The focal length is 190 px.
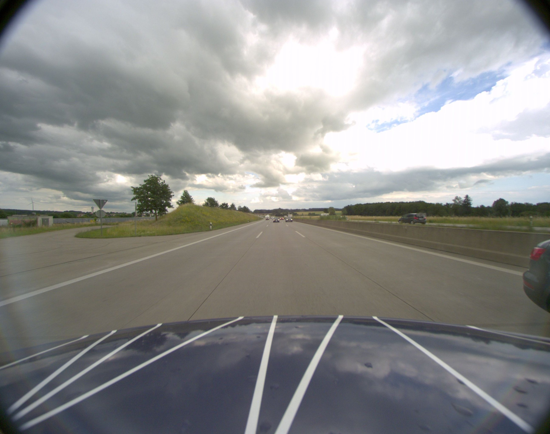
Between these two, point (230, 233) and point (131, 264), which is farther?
point (230, 233)

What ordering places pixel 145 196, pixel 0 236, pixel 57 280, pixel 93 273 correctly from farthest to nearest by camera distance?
pixel 145 196, pixel 0 236, pixel 93 273, pixel 57 280

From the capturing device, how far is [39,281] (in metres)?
5.68

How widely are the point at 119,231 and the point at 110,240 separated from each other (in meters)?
6.51

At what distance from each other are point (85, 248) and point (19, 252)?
112 inches

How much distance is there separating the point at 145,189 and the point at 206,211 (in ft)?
43.7

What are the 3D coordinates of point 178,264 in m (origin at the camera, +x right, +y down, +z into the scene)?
(-3.66, 1.70, 7.24)

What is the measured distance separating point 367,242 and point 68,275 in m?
12.8

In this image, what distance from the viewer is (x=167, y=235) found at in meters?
19.4

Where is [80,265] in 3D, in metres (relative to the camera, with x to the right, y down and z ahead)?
(-7.60, 1.81, 7.49)

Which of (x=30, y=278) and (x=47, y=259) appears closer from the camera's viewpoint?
(x=30, y=278)

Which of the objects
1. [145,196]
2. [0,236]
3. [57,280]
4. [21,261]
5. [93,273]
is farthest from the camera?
[145,196]

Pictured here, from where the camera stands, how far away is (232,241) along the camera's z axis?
13.8 m

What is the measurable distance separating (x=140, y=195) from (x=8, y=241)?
22285 millimetres

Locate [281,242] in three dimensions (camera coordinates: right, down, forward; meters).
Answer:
(0.33, 1.48, 12.03)

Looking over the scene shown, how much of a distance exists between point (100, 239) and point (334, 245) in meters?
19.9

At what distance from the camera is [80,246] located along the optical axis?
12973mm

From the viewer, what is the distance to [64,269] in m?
6.99

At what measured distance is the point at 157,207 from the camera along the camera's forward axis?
41.2 meters

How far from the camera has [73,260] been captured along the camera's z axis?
844cm

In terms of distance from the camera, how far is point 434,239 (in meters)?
3.88

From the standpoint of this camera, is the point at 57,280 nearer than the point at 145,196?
Yes

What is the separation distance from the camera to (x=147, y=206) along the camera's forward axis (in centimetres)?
3723
